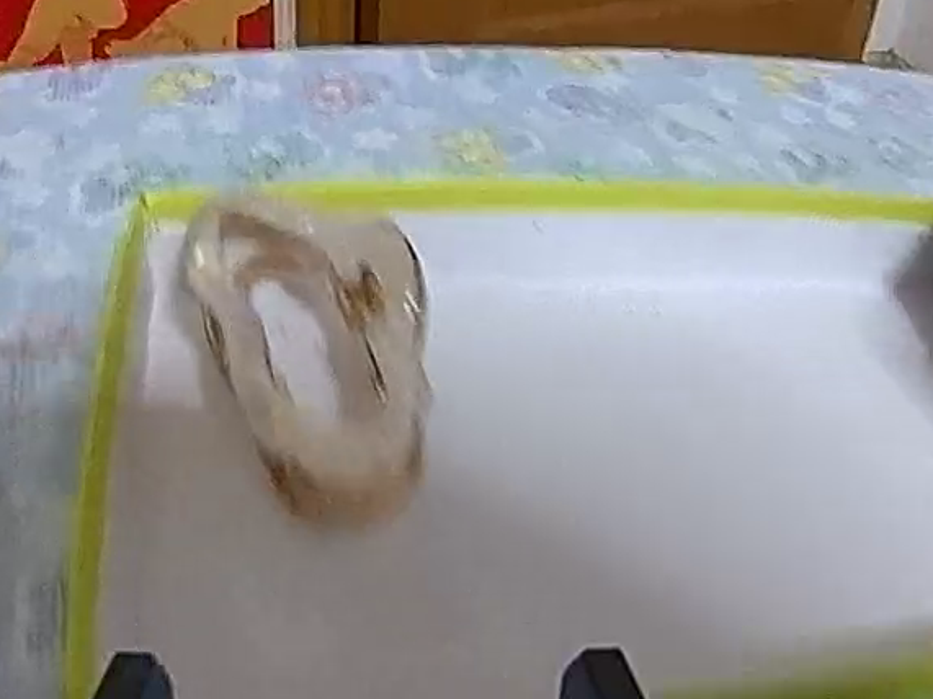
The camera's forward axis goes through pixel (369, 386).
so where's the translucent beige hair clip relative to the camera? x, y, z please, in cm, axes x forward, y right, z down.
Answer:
(19.8, -0.4, 0.9)
